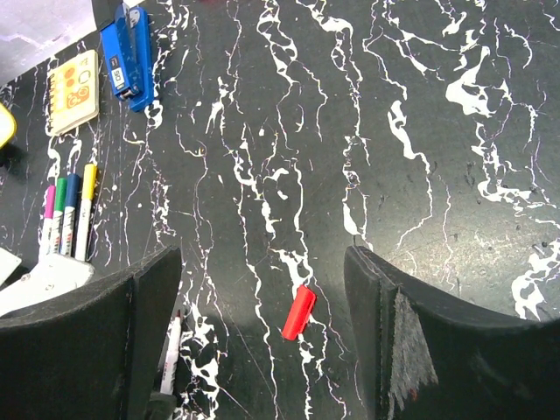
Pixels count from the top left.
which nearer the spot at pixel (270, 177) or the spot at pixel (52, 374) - the spot at pixel (52, 374)
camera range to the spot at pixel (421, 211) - 25.2 cm
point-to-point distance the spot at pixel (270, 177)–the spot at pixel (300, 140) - 4.2 cm
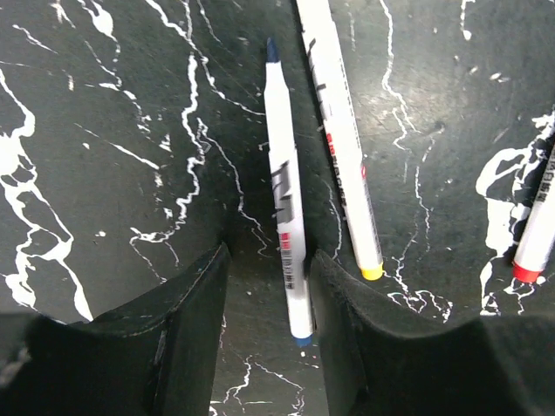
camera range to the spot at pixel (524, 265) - 14.4 cm
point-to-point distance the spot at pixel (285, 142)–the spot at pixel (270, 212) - 3.2 cm
